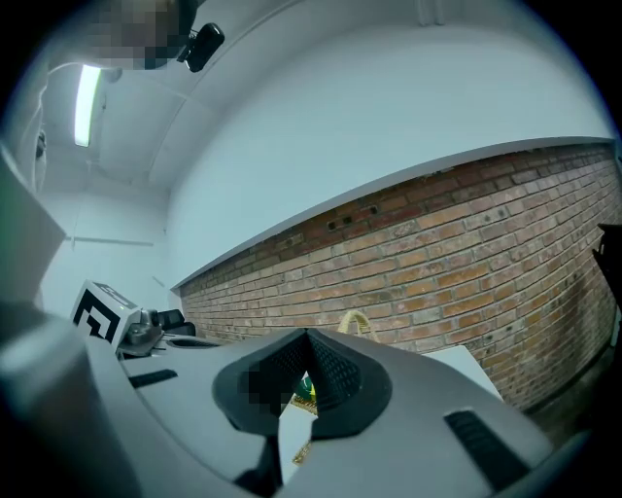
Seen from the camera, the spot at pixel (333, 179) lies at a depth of 513 millimetres.
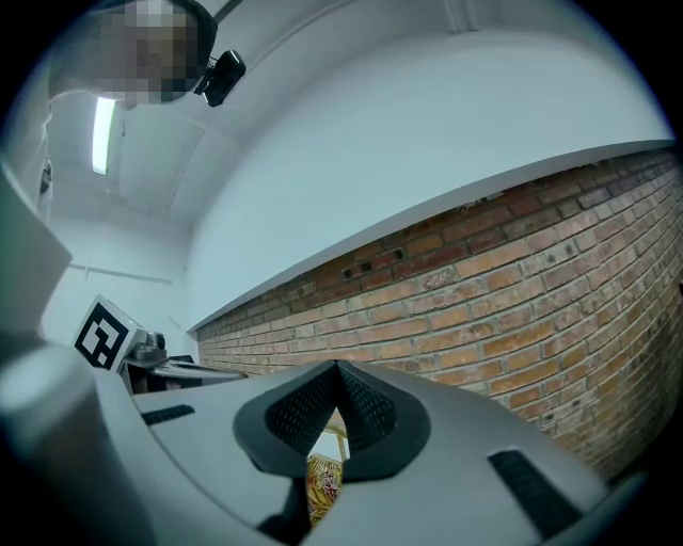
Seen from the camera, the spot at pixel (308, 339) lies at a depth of 643 millimetres.
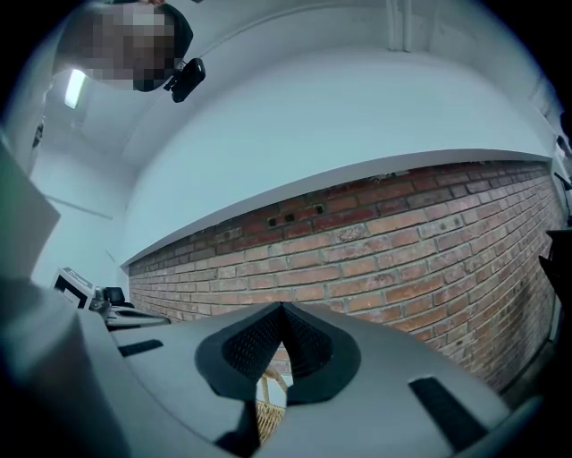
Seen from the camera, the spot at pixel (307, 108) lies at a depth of 455 millimetres.
